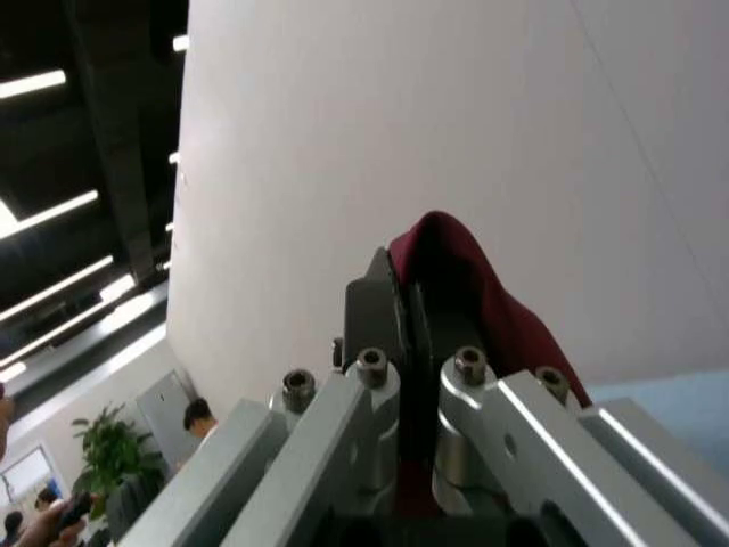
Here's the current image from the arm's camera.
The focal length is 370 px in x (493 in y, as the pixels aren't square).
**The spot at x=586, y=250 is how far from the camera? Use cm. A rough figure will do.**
about 67 centimetres

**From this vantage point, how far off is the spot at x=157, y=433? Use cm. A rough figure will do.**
about 450 centimetres

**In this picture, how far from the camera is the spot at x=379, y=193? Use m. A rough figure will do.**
about 1.02 metres

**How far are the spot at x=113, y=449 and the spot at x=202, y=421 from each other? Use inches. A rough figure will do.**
about 87 inches

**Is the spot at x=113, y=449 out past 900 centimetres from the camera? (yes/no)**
no

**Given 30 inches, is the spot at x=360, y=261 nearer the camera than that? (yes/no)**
no

